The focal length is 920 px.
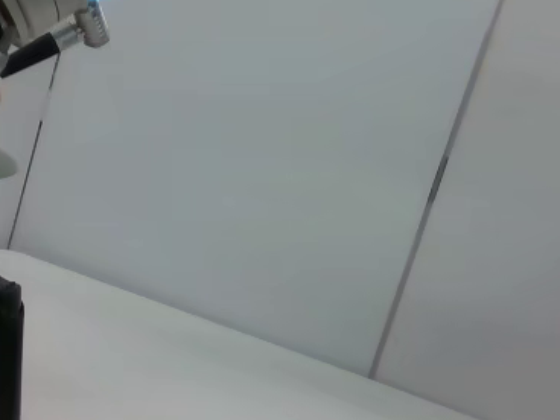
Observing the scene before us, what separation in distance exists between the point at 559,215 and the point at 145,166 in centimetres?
39.1

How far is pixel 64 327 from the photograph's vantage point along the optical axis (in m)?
0.76

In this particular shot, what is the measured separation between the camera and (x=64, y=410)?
1.976ft

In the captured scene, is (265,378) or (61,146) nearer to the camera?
(265,378)

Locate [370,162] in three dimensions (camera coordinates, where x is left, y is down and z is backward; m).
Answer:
(-0.085, -0.045, -0.877)

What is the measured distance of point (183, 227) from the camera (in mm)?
918

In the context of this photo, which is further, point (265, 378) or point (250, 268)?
point (250, 268)

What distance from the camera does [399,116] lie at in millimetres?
868

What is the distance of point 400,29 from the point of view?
2.824 ft

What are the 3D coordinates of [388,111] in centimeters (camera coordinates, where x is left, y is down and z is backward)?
(-10.1, -9.1, -87.0)

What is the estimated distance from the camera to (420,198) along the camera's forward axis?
87.2 centimetres

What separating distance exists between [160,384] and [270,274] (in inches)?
9.03

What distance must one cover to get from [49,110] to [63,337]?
0.957ft

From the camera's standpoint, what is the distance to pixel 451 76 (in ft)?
2.81

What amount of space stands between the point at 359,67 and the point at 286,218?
159 millimetres

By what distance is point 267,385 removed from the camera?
0.77m

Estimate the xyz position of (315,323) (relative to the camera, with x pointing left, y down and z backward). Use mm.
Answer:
(-34, 110, -901)

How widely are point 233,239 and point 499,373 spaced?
0.28m

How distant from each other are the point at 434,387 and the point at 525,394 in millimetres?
80

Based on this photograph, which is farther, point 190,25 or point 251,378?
point 190,25

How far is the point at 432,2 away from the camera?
0.85m
